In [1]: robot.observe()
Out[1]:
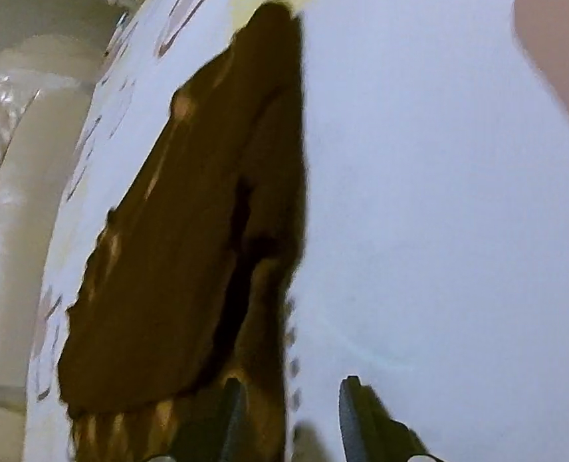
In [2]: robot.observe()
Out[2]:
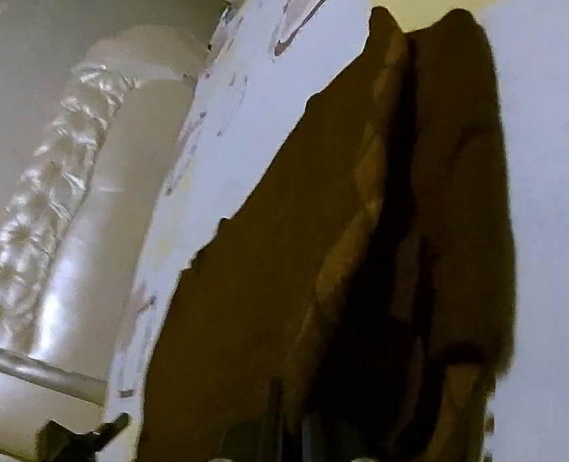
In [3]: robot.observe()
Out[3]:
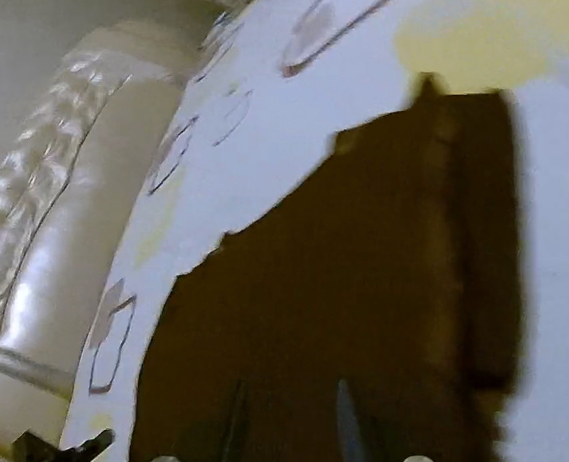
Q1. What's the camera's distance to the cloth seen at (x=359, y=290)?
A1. 23.5 centimeters

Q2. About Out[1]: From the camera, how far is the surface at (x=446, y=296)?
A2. 10.3 centimeters

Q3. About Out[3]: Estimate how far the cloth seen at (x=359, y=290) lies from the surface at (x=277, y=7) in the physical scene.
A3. 97.8 centimeters

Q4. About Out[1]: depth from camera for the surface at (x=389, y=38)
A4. 15.9 centimeters

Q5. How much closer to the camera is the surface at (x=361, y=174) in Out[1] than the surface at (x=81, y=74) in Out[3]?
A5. 136.0 centimeters

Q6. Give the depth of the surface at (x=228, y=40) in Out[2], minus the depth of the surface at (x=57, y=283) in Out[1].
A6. 57.8 centimeters

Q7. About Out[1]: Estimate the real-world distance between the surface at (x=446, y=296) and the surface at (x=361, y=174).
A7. 6.0 centimeters

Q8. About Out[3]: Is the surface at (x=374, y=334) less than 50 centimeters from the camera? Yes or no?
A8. yes

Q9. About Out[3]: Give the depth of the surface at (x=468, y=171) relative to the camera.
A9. 20.6 centimeters

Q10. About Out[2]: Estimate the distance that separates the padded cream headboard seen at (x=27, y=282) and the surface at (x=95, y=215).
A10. 31.8 centimeters

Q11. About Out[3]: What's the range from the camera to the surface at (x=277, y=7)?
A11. 97.7 centimeters

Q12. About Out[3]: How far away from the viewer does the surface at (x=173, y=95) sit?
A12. 159.5 centimeters

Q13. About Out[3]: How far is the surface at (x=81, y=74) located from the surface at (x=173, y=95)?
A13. 43.0 centimeters

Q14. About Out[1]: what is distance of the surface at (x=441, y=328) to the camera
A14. 10.1 centimeters

